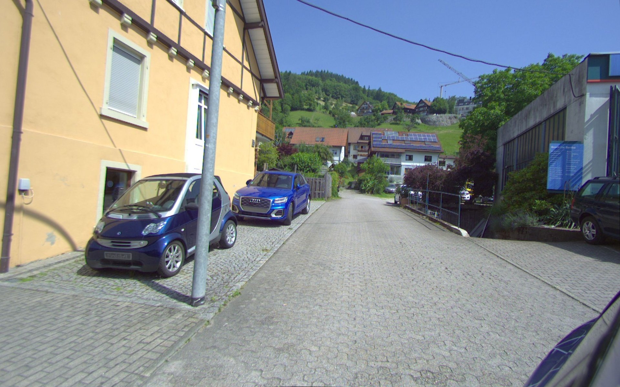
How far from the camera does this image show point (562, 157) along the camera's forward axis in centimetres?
1004

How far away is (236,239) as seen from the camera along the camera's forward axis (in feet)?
22.8

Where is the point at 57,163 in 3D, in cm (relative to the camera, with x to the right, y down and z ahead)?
(-460, -48, 593)

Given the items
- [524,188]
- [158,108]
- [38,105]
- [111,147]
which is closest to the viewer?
[38,105]

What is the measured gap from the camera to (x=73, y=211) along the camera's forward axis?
247 inches

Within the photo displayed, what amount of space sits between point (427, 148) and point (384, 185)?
32.1 meters

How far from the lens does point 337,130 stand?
79627 mm

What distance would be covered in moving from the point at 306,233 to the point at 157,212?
159 inches

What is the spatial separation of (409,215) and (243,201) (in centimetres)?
721

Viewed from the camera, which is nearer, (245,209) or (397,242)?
(397,242)

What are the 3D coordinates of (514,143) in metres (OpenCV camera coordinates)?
(10.99, -2.33, 16.88)

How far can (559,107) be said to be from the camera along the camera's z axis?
11.9 metres

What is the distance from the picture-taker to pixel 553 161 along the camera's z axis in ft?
33.1

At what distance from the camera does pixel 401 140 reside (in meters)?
71.4

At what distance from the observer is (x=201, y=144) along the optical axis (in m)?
9.94

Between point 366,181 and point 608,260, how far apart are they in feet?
116

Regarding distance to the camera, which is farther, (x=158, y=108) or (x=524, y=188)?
(x=524, y=188)

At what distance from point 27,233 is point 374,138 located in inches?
2774

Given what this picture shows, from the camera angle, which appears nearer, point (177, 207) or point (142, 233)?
point (142, 233)

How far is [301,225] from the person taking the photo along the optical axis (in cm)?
973

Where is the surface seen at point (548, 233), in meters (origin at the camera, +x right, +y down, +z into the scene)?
(6.93, 1.22, 9.14)

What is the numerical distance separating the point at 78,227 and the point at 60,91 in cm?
254

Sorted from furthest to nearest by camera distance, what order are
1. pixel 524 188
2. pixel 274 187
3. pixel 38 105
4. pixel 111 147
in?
pixel 524 188
pixel 274 187
pixel 111 147
pixel 38 105
